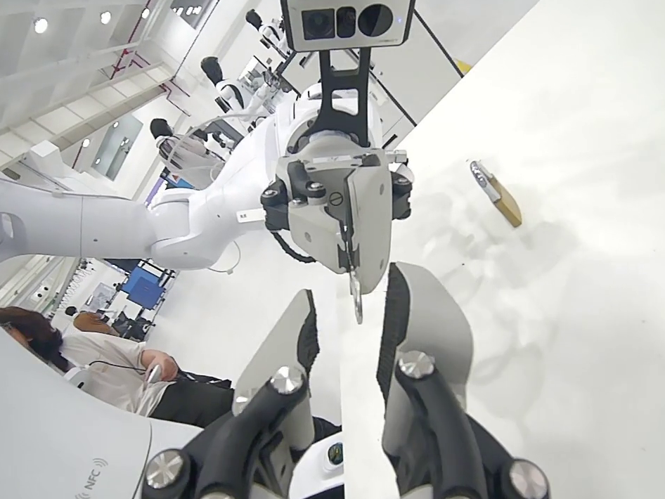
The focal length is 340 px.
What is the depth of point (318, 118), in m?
0.244
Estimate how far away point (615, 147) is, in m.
0.256
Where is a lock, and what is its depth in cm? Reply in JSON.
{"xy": [498, 195], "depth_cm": 27.9}
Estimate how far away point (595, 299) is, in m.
0.213
